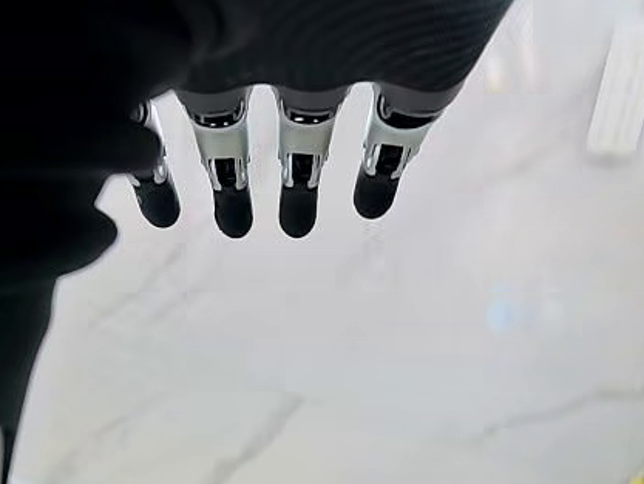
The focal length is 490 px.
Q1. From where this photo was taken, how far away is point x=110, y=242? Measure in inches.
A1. 2.6 inches.

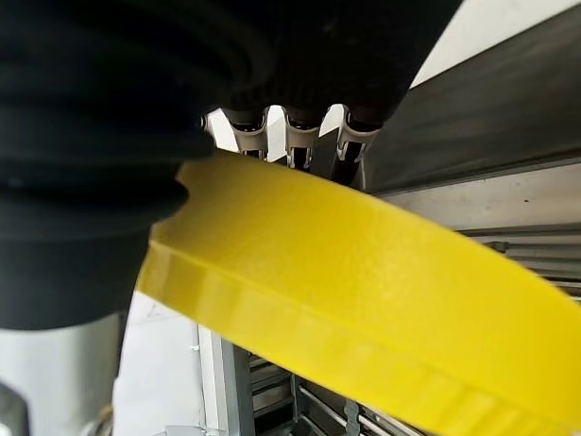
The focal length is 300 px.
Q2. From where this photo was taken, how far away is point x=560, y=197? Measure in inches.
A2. 4.3 inches.

